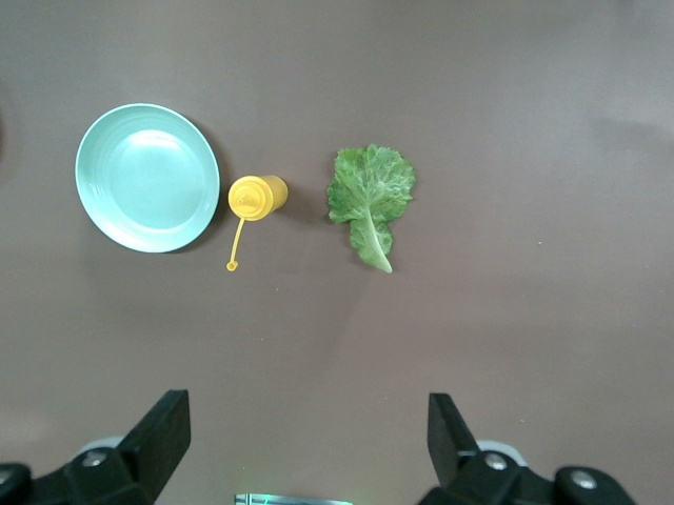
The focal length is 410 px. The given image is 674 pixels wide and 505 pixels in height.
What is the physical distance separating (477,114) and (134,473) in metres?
0.550

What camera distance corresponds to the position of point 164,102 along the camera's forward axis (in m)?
0.551

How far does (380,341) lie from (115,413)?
0.446 m

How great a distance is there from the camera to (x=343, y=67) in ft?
1.752

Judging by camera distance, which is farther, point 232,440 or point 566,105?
point 232,440

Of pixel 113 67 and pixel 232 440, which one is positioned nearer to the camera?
pixel 113 67

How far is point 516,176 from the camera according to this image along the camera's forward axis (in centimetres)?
55.4

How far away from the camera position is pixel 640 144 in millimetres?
540

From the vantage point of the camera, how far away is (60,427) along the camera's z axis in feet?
2.173

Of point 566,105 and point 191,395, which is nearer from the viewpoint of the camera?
point 566,105

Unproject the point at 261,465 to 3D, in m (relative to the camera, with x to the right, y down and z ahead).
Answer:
(-0.128, 0.347, 0.664)

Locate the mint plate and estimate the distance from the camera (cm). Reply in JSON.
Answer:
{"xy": [146, 176], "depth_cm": 56.7}

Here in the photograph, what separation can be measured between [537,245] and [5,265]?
784 millimetres

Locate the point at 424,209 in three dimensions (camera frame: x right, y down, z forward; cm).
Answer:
(11.9, -6.2, 56.9)

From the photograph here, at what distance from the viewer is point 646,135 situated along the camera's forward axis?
21.16 inches

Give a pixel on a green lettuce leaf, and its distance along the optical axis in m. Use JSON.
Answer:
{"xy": [369, 194], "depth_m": 0.548}

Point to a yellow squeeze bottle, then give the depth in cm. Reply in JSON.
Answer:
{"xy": [257, 196], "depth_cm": 42.1}

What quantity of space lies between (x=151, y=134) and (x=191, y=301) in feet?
0.802

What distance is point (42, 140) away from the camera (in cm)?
56.8

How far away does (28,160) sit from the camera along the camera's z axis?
1.886 ft
